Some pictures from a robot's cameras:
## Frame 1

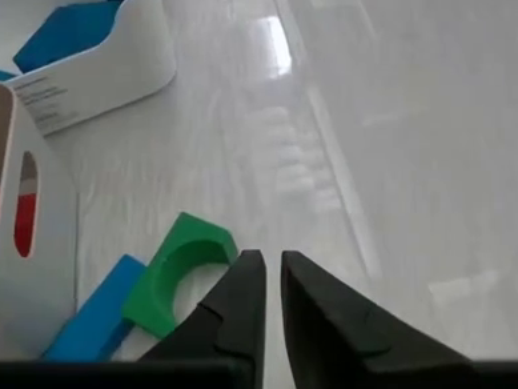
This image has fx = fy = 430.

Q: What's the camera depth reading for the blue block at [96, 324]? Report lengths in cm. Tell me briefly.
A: The depth is 21.6 cm.
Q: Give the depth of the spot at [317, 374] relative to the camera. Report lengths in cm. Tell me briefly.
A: That's 7.7 cm.
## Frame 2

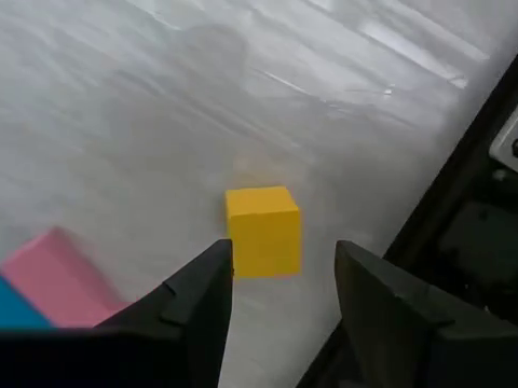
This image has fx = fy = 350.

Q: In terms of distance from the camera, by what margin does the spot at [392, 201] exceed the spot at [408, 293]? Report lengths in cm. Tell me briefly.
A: The spot at [392, 201] sits 11.9 cm further back.
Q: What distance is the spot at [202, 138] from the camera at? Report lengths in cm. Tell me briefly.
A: 16.5 cm from the camera.
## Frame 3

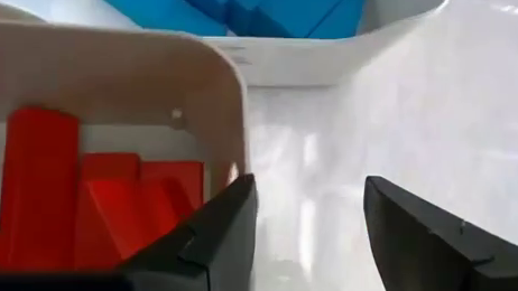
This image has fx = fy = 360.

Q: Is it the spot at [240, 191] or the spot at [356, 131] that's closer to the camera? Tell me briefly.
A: The spot at [240, 191].
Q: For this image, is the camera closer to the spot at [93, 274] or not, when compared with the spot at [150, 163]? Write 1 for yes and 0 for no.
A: 1
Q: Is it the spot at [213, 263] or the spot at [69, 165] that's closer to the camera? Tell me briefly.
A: The spot at [213, 263] is in front.
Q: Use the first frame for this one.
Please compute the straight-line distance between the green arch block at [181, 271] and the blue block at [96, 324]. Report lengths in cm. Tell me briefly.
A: Around 5.1 cm, point to point.
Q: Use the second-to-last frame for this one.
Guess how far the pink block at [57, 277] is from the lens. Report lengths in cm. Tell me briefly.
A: Its depth is about 16.0 cm.
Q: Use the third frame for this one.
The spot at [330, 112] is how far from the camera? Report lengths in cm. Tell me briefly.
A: The spot at [330, 112] sits about 21.3 cm away.
